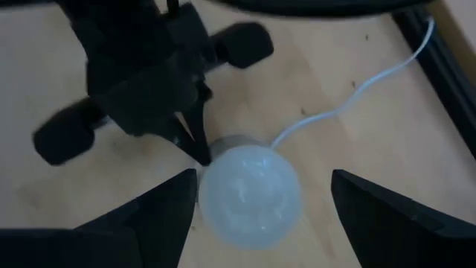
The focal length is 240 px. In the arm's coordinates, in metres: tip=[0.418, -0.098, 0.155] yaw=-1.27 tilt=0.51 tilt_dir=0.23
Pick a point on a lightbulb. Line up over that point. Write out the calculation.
Lightbulb: at (250, 203)
Where the gripper would land: (257, 174)
Offset right in the picture ≈ -0.004 m
Offset up in the picture ≈ -0.017 m
Picture right, in the arm's axes = (cos(yaw), sin(yaw)) = (cos(-1.27), sin(-1.27)) = (0.296, -0.955)
Picture up, in the arm's axes = (-sin(yaw), cos(yaw)) = (0.955, 0.296)
Move = offset right · picture right + offset up · picture up = -0.004 · (0.296, -0.955) + (-0.017) · (0.955, 0.296) = (-0.017, -0.001) m
New position = tip + move = (0.418, -0.098) + (-0.017, -0.001) = (0.401, -0.099) m
Distance to move = √((-0.017)² + (-0.001)²) = 0.017 m
Lined up before moving (within 0.02 m)? 0.017 < 0.02, so yes
